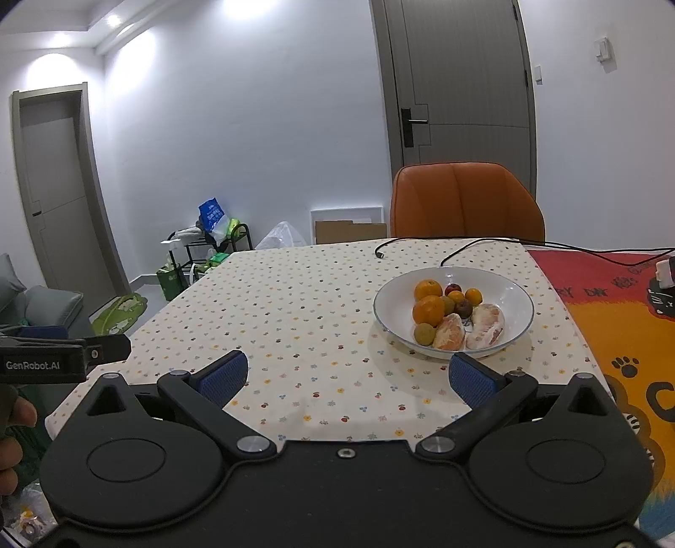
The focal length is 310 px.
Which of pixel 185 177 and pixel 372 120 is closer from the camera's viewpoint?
pixel 372 120

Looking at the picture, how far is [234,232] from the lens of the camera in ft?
6.470

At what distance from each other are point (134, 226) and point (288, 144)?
1657mm

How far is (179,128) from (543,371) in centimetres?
245.0

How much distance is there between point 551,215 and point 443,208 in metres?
1.079

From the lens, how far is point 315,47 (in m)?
1.515

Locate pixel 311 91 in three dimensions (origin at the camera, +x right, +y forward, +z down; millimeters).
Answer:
(-214, 1645, -1129)

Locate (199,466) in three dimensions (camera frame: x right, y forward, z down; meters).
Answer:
(-0.027, 0.046, 0.035)

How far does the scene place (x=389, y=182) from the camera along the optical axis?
181.3 centimetres

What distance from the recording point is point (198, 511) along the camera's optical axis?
0.036 m

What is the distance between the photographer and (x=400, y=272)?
563 millimetres

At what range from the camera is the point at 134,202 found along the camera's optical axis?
221.1cm

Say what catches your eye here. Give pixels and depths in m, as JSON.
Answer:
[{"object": "orange chair", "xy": [466, 202], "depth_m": 0.833}, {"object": "white bowl", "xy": [513, 291], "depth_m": 0.394}, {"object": "green fruit", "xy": [424, 334], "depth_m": 0.356}, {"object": "dotted tablecloth", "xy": [295, 312], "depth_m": 0.481}]

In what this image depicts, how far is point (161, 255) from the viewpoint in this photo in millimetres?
2389

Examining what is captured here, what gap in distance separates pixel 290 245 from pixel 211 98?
119.1cm

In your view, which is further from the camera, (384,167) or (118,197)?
(118,197)

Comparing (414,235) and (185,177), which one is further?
(185,177)

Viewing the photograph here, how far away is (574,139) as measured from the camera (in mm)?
1044
